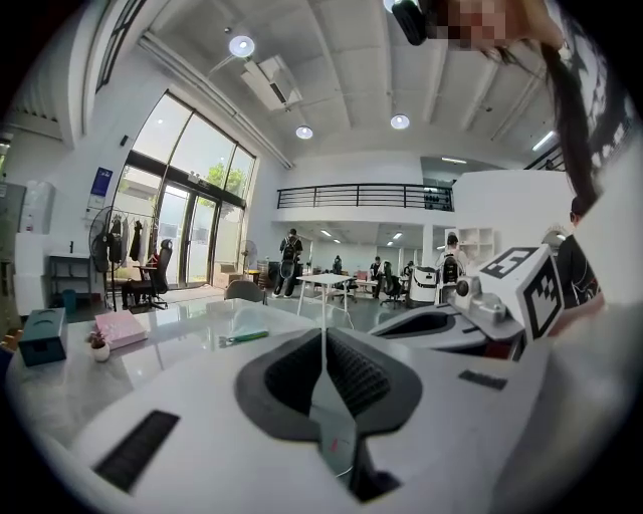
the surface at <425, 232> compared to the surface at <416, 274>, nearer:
The surface at <416, 274>.
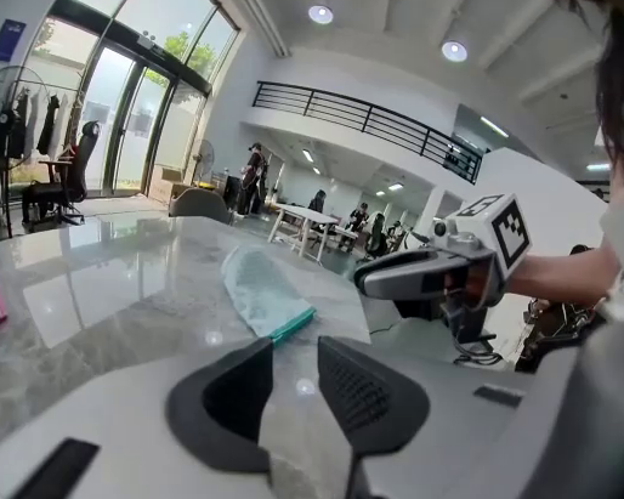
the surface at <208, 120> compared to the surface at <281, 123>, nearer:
The surface at <208, 120>.
